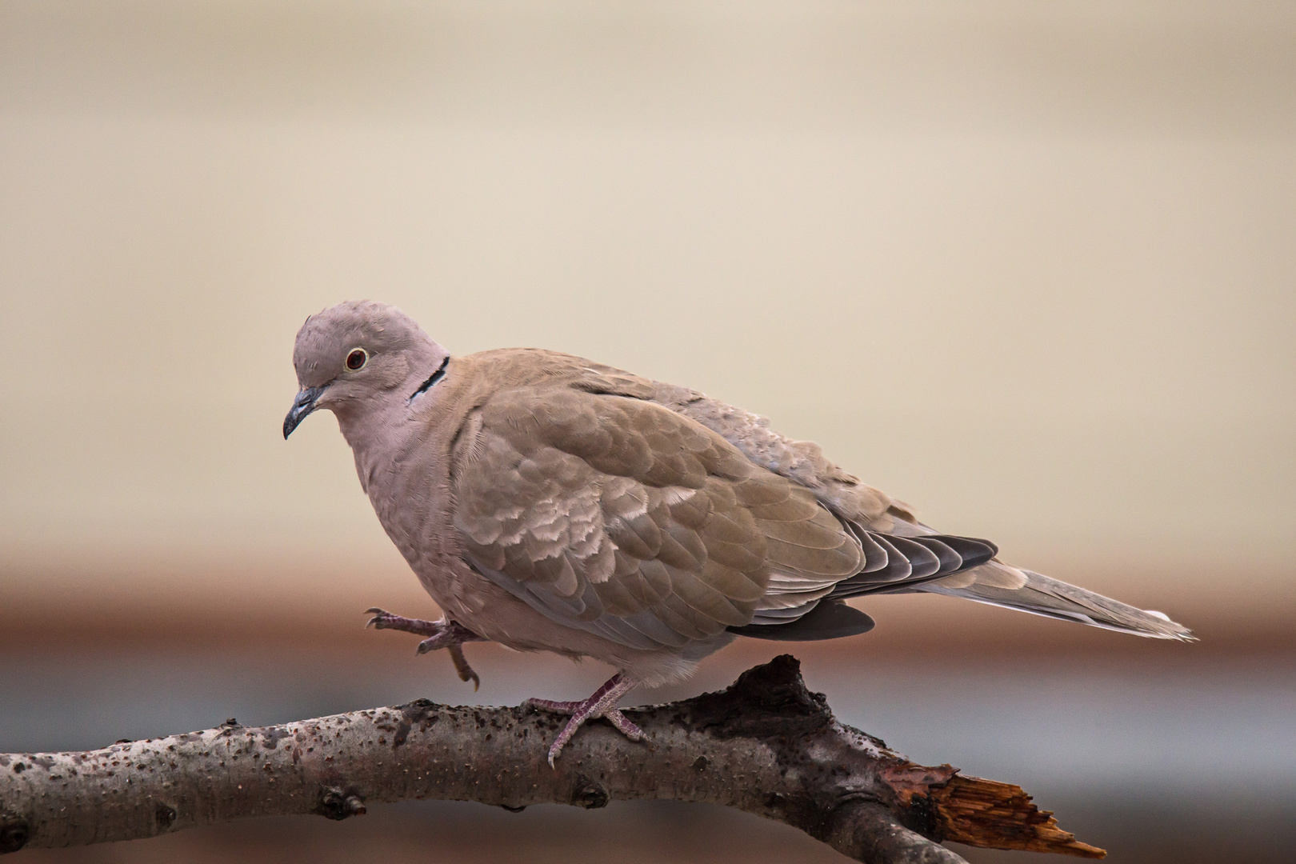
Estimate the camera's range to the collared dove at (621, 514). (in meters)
Roughly 0.407 meters from the viewpoint.
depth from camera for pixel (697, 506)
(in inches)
I'd estimate 16.1 inches.
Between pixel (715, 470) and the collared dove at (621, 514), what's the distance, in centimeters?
roughly 3.8 centimeters
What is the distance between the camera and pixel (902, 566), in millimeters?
Looks like 406 millimeters.
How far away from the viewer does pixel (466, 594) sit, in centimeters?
It's roughly 41.0 centimeters from the lens.
